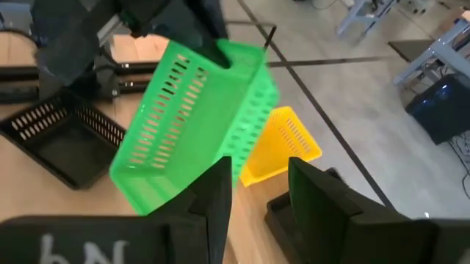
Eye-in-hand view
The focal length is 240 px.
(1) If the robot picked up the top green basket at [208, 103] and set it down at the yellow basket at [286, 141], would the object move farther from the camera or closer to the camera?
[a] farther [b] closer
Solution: [a]
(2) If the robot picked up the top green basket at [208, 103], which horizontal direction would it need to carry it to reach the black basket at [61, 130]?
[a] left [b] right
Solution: [a]
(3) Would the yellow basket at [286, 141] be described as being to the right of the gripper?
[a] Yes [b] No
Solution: [a]
